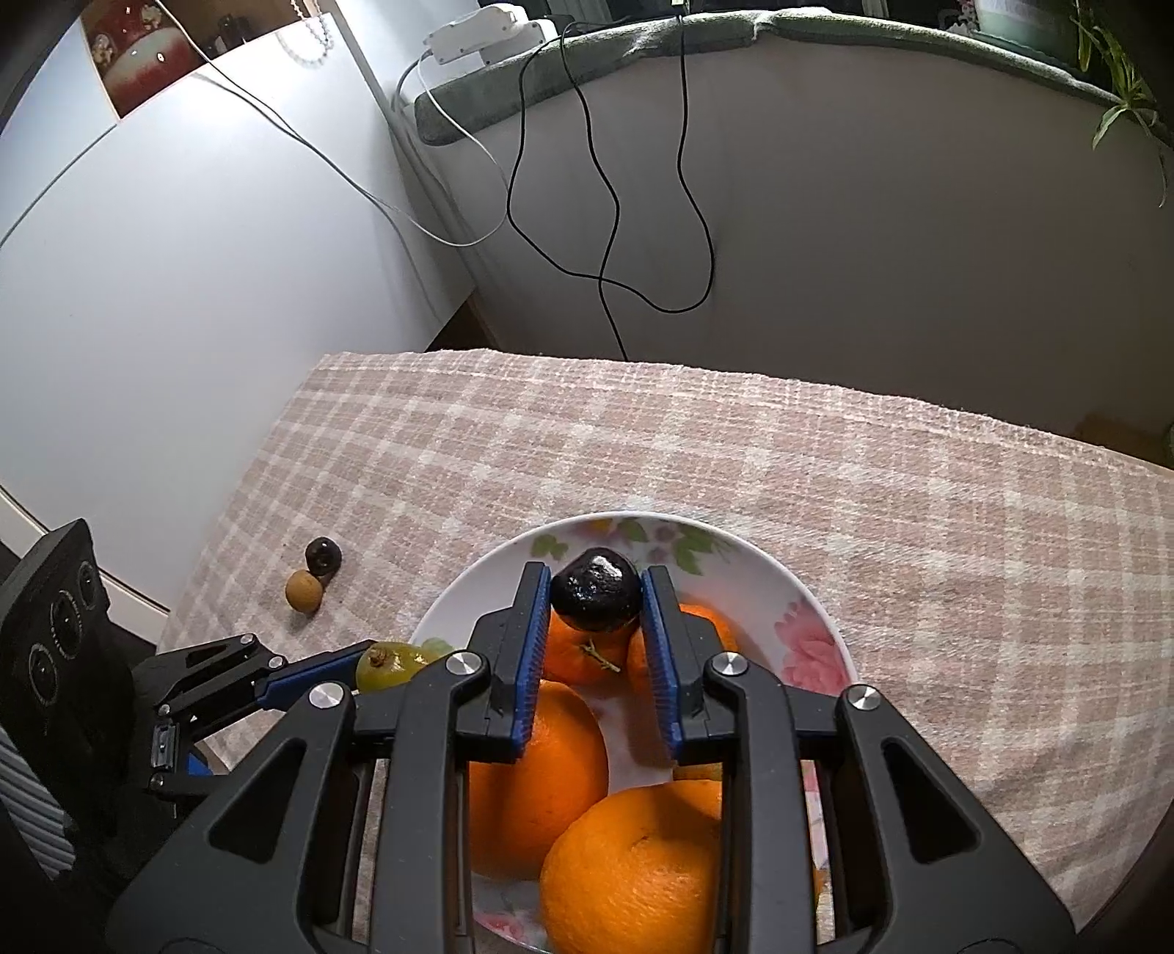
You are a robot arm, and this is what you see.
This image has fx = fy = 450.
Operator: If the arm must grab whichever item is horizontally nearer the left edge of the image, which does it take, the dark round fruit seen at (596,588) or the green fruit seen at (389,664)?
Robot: The green fruit.
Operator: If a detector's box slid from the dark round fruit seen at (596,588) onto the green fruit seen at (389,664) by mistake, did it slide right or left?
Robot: Left.
